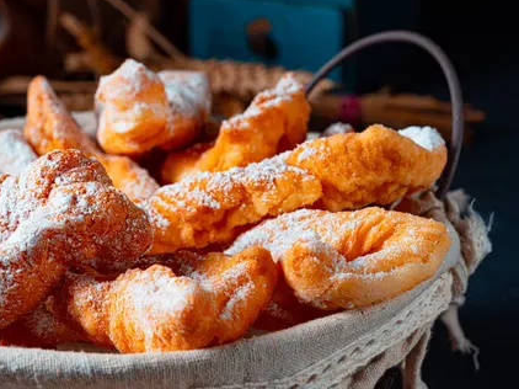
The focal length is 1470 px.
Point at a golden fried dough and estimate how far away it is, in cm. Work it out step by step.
Location: (351, 252)
Edge pixels: (228, 252), (444, 255)
Apparent span = √((444 − 228)² + (255 − 252)²) = 216 px
Physical span ≈ 7.2 cm
Depth = focal length × physical span ÷ apparent span = 1470 × 7.2 ÷ 216 = 49.0 cm
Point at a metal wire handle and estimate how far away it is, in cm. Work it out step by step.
Location: (448, 76)
Edge pixels: (364, 37), (461, 149)
Apparent span = √((461 − 364)² + (149 − 37)²) = 148 px
Physical span ≈ 5.8 cm
Depth = focal length × physical span ÷ apparent span = 1470 × 5.8 ÷ 148 = 57.6 cm
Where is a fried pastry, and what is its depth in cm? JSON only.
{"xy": [16, 246], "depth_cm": 48.3}
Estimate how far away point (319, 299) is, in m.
0.48
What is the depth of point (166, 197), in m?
0.54
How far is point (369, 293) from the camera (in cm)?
48.2
